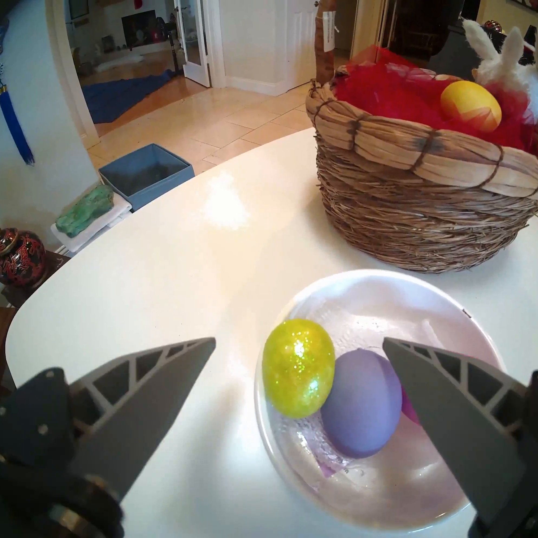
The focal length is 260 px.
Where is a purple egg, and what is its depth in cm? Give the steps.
Position in the image: (360, 412)
Edge pixels: (347, 455), (378, 354)
Apparent size = sqrt((378 - 347)**2 + (455 - 354)**2) = 106 px
Actual size ~ 5.0 cm
Distance from the camera = focal length * actual size / apparent size = 260 * 5.0 / 106 = 12.3 cm
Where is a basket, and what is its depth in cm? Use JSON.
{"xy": [425, 198], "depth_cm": 16.9}
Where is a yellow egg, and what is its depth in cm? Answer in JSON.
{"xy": [466, 101], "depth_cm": 18.2}
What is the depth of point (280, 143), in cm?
37.9
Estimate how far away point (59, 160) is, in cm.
89.8
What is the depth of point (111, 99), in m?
2.679
